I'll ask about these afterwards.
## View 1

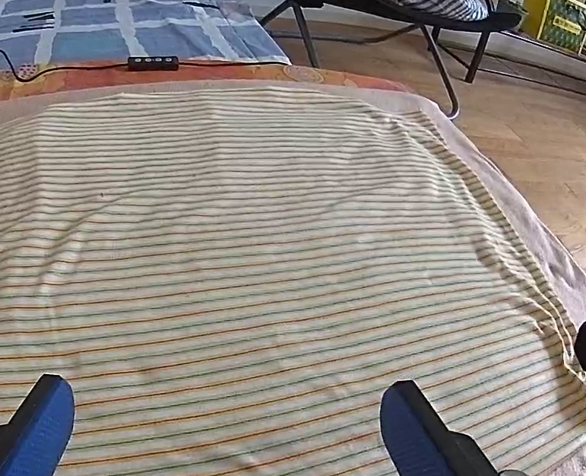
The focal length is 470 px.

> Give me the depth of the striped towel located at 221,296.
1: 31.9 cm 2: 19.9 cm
1
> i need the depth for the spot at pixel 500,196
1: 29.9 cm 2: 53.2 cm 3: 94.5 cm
2
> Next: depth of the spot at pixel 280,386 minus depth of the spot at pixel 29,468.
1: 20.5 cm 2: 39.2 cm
1
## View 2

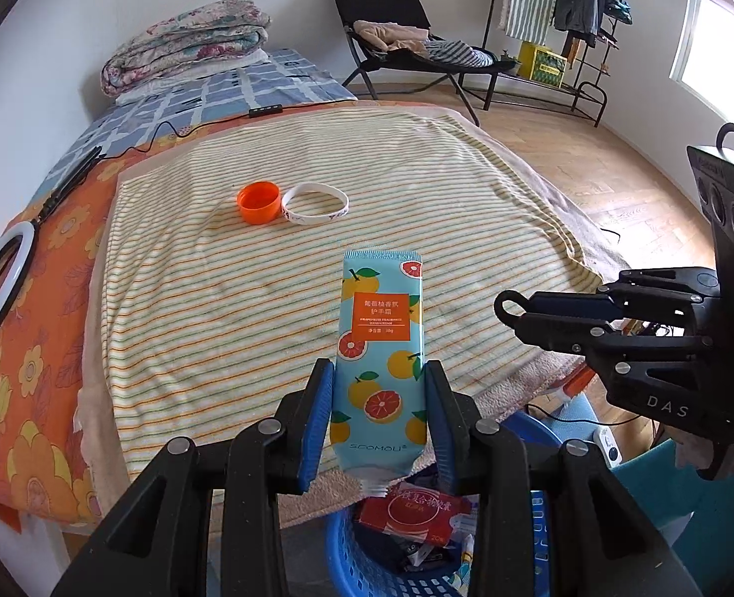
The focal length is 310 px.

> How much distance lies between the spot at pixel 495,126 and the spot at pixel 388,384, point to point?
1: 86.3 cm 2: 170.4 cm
2
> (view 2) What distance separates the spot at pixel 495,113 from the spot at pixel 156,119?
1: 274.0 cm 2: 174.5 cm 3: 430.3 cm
2
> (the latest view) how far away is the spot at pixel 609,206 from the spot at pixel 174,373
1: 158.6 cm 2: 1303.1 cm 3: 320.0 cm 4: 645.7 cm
1
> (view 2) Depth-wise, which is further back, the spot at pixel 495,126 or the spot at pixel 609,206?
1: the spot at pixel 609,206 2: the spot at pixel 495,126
2
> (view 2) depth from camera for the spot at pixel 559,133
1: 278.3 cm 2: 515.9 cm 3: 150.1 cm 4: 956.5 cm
3
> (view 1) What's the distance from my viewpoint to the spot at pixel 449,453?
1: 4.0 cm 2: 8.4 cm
2
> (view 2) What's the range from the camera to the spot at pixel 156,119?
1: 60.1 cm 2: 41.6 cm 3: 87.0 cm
1
